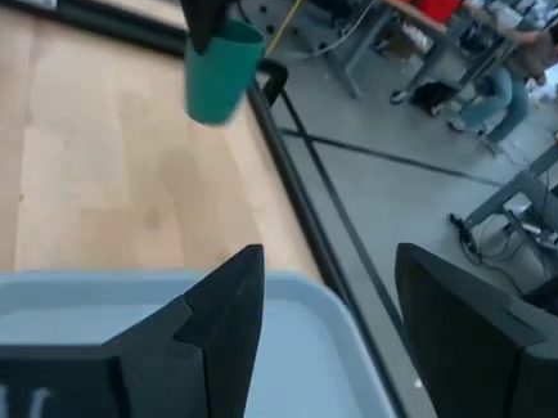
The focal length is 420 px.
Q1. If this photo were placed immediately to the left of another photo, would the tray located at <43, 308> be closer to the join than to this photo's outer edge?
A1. No.

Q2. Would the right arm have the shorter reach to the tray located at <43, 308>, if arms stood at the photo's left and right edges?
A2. No.

